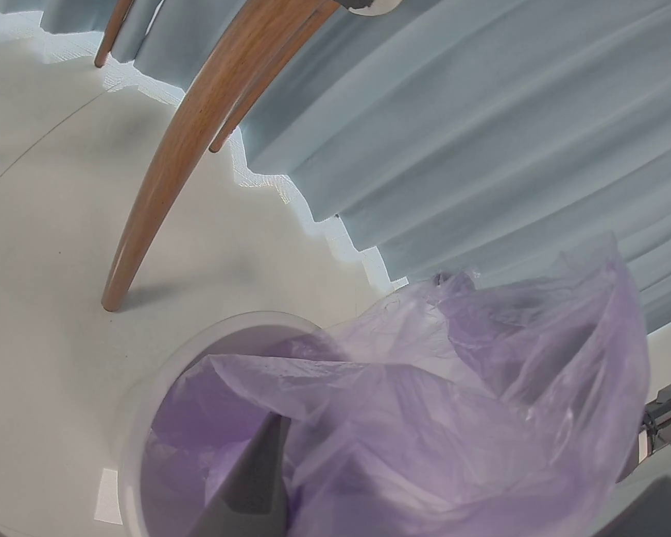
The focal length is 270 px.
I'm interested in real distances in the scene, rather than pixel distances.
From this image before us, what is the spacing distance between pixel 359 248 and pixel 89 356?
0.706m

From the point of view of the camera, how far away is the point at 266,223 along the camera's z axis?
60.0 centimetres

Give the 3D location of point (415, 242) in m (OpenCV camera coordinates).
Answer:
(0.262, -0.085, 0.865)

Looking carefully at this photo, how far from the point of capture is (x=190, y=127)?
0.407ft

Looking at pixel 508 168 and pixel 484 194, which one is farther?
pixel 484 194

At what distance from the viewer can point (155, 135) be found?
0.432m

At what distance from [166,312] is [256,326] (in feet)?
0.892

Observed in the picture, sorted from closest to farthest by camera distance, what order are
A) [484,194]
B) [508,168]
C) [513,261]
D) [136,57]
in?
[136,57], [508,168], [484,194], [513,261]

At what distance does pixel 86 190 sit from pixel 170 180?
0.314 metres

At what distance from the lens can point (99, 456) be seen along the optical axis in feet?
0.640

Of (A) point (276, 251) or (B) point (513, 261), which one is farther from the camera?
(B) point (513, 261)

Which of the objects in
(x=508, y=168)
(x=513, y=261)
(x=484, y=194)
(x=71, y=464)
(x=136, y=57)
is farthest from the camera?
(x=513, y=261)

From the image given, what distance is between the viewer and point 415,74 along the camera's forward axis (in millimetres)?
493

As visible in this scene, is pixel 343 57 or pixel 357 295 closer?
pixel 343 57

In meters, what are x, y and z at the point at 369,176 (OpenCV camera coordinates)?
(0.082, -0.213, 0.608)

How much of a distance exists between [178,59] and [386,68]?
1.466 feet

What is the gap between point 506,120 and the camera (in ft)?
1.778

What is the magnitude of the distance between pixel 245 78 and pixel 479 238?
0.804 meters

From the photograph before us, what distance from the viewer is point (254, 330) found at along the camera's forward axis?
16.2 cm

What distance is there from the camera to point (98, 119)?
333mm

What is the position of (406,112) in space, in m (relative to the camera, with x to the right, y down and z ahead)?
(0.162, -0.333, 0.529)

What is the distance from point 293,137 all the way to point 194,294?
38.4cm

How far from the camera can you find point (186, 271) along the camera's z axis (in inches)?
15.57
